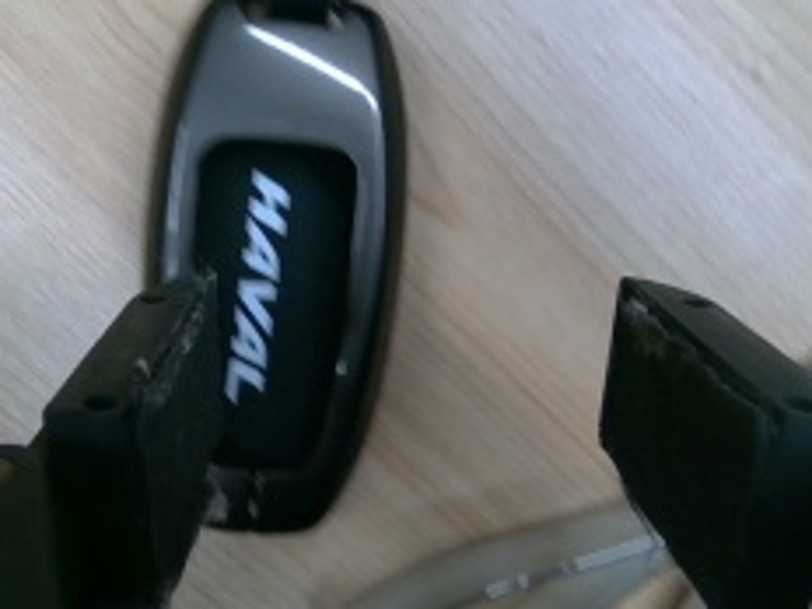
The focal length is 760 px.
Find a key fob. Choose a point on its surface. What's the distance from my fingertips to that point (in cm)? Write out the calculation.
Where the fingertips would meet: at (411, 366), depth ≈ 11.2 cm
Key fob: at (278, 201), depth ≈ 11.8 cm
Ahead = object depth − fingertip depth = 11.8 − 11.2 = 0.6 cm
Right of the fingertips ≈ -2.0 cm
Down from the fingertips ≈ -2.5 cm
Total distance = √(ahead² + right² + down²) = √(0.6² + (-2.0)² + (-2.5)²) = 3.3 cm
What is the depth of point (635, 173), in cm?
13.7
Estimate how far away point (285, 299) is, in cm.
12.1
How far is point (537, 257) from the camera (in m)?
0.138
